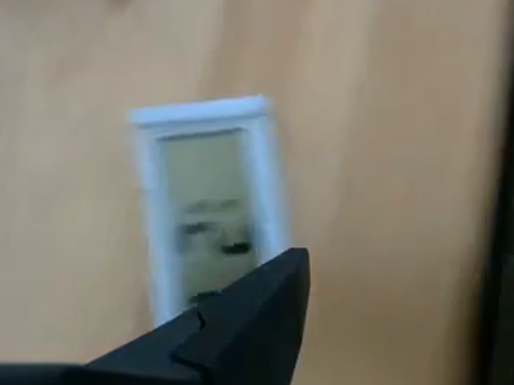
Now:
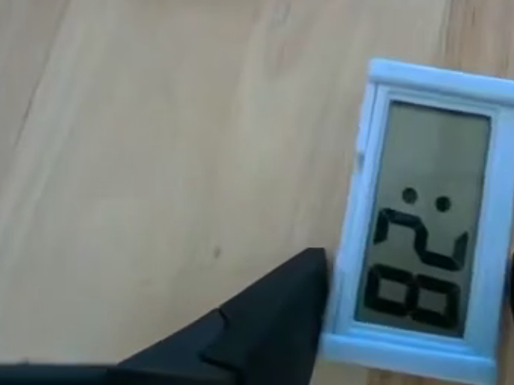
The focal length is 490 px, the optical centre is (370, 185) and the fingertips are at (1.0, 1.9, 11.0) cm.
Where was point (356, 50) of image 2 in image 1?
[137, 71]
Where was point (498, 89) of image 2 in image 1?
[241, 107]
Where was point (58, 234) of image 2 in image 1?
out of view
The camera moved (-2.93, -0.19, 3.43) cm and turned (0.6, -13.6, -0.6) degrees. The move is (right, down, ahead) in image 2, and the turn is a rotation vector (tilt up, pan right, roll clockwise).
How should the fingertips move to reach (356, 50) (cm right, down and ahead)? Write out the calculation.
Match in image 1: (137, 71)
Lens distortion: small
Corrected for the turn = (137, 71) rotated by (-0.6, 13.6, 0.6) degrees = (269, 83)
Shift in x = 269 - 356 = -87 px
Pixels from centre = 269 - 370 = -101 px
Depth = (focal length · move right - pixels from centre · move ahead) / shift = (490 · (-2.93) - (-101) · 3.43) / (-87) = (-1435.7 - (-346.43)) / (-87) = -1089.27 / (-87) = 12.5 cm
Right of the camera = (x - centre x) · depth / focal length = (356 - 370) · 12.5 / 490 = -0.4 cm
Down from the camera = (y - centre y) · depth / focal length = (50 - 185) · 12.5 / 490 = -3.4 cm
From the fingertips = (right, down, depth) - fingertips = (-0.4, -3.4, 12.5) - (1.0, 1.9, 11.0) = (-1.4, -5.3, 1.5) cm
Would closing now pinch that exact spot? no
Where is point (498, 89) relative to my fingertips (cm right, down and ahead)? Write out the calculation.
Match in image 1: (241, 107)
Lens distortion: small
Corrected for the turn = (241, 107) rotated by (-0.6, 13.6, 0.6) degrees = (361, 114)
Shift in x = 361 - 498 = -137 px
Pixels from centre = 361 - 370 = -9 px
Depth = (focal length · move right - pixels from centre · move ahead) / shift = (490 · (-2.93) - (-9) · 3.43) / (-137) = (-1435.7 - (-30.87)) / (-137) = -1404.83 / (-137) = 10.3 cm
Right of the camera = (x - centre x) · depth / focal length = (498 - 370) · 10.3 / 490 = 2.7 cm
Down from the camera = (y - centre y) · depth / focal length = (89 - 185) · 10.3 / 490 = -2.0 cm
From the fingertips = (right, down, depth) - fingertips = (2.7, -2.0, 10.3) - (1.0, 1.9, 11.0) = (1.7, -3.9, -0.7) cm
Would closing now pinch that exact spot? no
